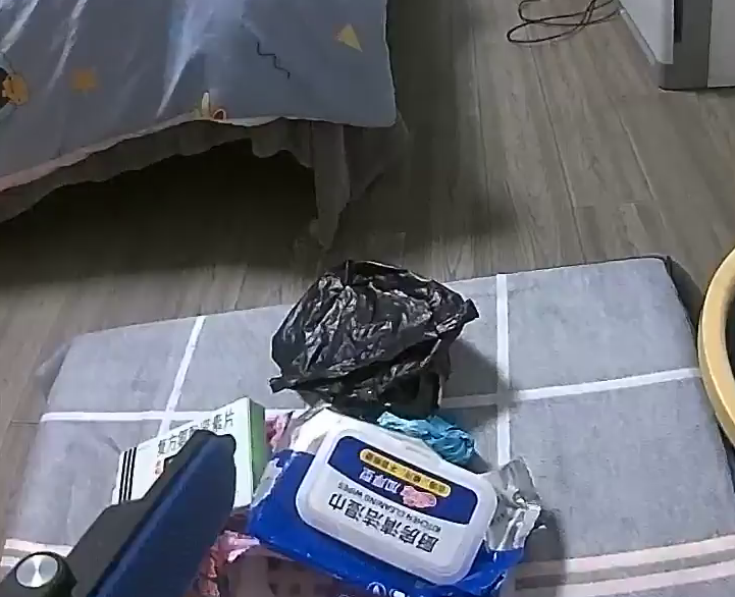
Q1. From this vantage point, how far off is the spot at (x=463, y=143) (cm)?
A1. Estimated at 101.0 centimeters.

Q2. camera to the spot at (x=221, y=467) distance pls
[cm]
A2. Around 10.8 centimeters.

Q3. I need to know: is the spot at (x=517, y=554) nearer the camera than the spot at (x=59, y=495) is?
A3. Yes.

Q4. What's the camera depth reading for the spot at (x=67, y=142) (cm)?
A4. Close to 88.2 centimeters.

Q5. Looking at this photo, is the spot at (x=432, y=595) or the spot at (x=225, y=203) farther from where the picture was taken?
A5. The spot at (x=225, y=203) lies farther out.

